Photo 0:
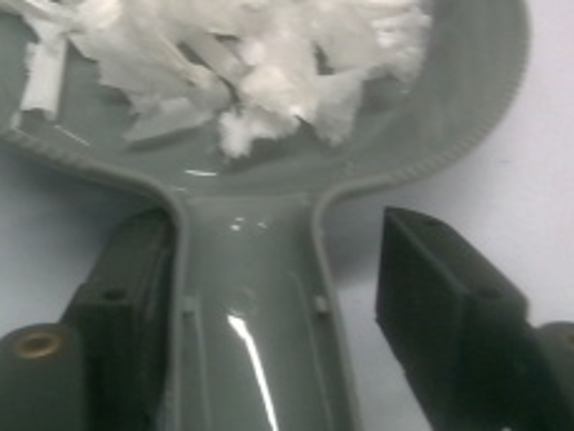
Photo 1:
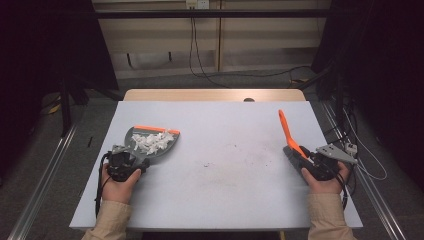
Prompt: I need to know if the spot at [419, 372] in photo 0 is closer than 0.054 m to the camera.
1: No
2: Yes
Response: 1

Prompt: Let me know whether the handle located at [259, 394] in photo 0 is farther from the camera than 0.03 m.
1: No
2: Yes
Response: 2

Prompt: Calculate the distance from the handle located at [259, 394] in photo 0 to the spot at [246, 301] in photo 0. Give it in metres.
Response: 0.015 m

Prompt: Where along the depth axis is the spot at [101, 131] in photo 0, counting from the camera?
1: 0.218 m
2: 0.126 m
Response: 2

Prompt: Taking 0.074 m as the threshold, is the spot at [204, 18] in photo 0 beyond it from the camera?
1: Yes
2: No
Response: 1

